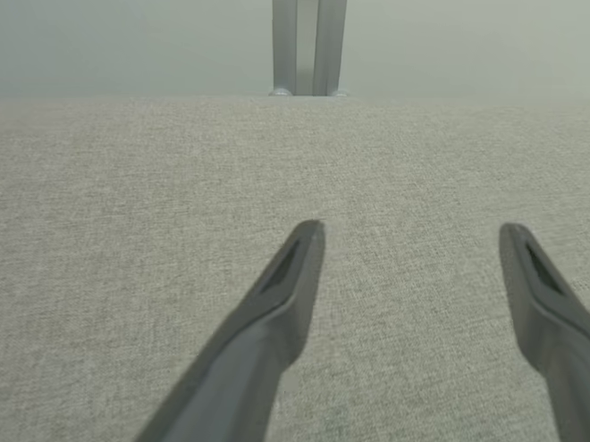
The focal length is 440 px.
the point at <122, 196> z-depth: 9.4 in
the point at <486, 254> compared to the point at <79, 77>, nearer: The point at <486, 254>
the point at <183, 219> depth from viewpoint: 8.9 in
